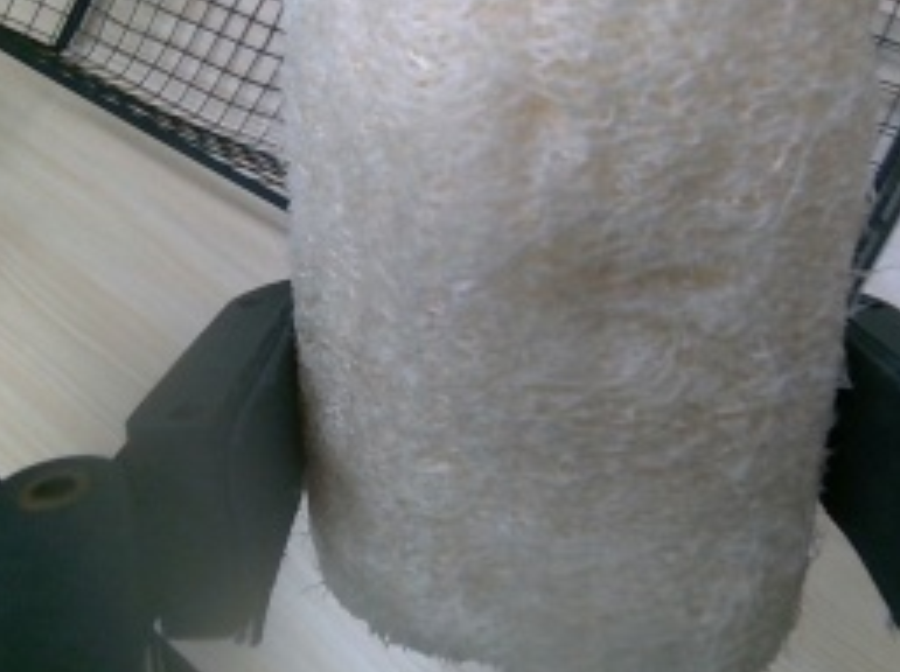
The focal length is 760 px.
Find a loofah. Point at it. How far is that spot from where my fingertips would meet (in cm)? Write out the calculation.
Where the fingertips would meet: at (542, 327), depth ~ 11.2 cm
Loofah: at (579, 75), depth ~ 5.8 cm
Ahead = object depth - fingertip depth = 5.8 - 11.2 = -5.4 cm
Right of the fingertips ~ -0.1 cm
Down from the fingertips ~ -2.2 cm
Straight-line distance = sqrt(ahead**2 + right**2 + down**2) = sqrt((-5.4)**2 + (-0.1)**2 + (-2.2)**2) = 5.8 cm
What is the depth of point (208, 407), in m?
0.070
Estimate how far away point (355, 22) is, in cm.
6.2
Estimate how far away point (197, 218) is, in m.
0.337
